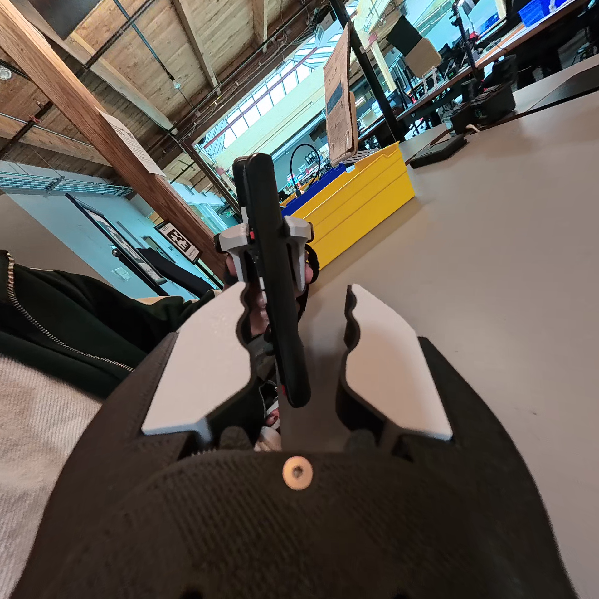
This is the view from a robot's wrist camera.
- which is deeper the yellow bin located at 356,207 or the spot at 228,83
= spot at 228,83
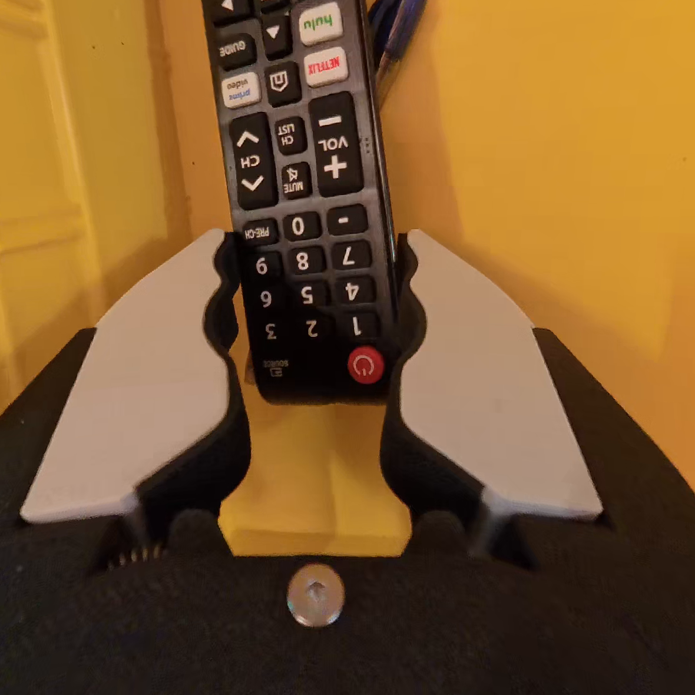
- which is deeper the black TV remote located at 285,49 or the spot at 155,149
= spot at 155,149
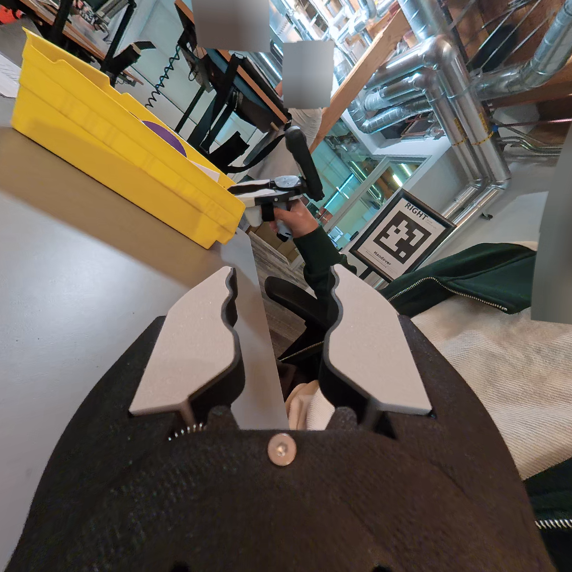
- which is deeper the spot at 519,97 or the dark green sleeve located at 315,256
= spot at 519,97
